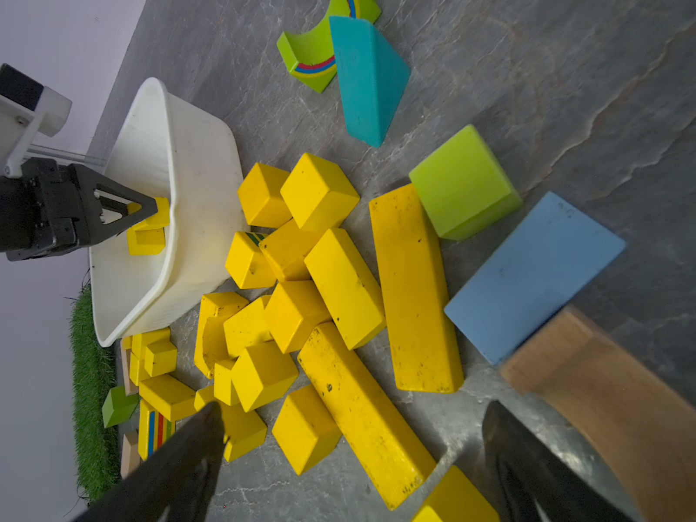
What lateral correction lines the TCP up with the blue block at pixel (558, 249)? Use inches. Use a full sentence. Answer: Seen from the wrist camera, the blue block at pixel (558, 249) is offset from the fingertips by 2.9 inches right.
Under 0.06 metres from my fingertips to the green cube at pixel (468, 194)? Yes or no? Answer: no
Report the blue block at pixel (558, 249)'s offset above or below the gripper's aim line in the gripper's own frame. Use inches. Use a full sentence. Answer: In gripper coordinates, the vertical correction needed to align with the blue block at pixel (558, 249) is 1.7 inches up.
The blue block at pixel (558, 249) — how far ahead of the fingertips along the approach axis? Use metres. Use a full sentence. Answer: Ignoring sideways offset, the blue block at pixel (558, 249) is ahead of the fingertips along the tool axis by 0.032 metres.
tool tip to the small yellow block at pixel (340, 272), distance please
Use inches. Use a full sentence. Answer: The small yellow block at pixel (340, 272) is located 3.3 inches from the end effector's fingertips.
